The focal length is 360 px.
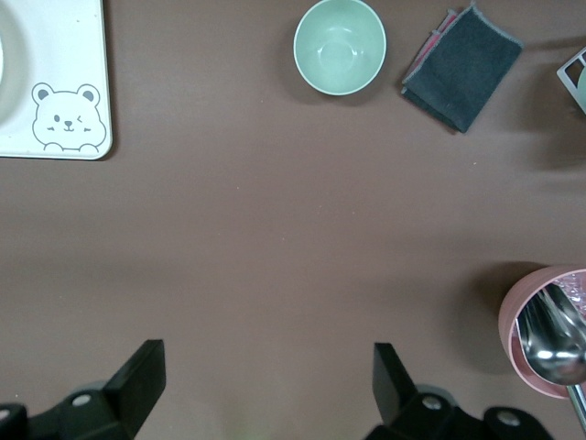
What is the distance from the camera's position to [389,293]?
1.901 ft

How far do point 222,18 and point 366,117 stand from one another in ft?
0.824

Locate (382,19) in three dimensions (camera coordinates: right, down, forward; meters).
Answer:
(0.123, -0.285, 0.496)

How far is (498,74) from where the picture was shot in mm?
493

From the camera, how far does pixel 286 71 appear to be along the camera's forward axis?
516 mm

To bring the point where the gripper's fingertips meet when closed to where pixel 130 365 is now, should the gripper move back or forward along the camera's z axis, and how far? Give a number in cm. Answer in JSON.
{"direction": "back", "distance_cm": 3.8}

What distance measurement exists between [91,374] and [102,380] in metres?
0.023

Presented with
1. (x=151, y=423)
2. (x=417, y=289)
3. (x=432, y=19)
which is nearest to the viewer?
(x=432, y=19)

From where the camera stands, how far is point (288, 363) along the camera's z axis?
2.010ft

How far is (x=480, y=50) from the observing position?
487 millimetres

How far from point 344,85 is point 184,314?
0.447 m

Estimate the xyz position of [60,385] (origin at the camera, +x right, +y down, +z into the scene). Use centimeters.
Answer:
(-42.8, 29.9, 64.0)

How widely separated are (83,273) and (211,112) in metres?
0.348

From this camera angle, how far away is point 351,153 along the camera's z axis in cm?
53.6

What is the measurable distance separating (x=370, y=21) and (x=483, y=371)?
582 mm

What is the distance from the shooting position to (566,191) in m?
0.534

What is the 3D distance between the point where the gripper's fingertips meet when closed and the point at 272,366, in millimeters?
491

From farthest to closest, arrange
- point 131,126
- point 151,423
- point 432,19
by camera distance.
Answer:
point 151,423 → point 131,126 → point 432,19

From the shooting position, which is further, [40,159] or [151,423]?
[151,423]

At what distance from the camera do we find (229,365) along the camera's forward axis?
24.33 inches

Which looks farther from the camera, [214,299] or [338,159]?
[214,299]

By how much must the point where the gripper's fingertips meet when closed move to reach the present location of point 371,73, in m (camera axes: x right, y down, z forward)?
(0.112, -0.257, 0.308)

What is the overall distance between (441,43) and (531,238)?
327mm

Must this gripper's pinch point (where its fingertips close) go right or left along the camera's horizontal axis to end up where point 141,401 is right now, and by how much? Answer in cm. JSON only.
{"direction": "left", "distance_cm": 4.5}

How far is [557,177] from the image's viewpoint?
1.741ft

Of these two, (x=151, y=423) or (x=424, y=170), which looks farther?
(x=151, y=423)

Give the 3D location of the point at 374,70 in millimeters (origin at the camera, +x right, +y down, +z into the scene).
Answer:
(105, -200, 466)
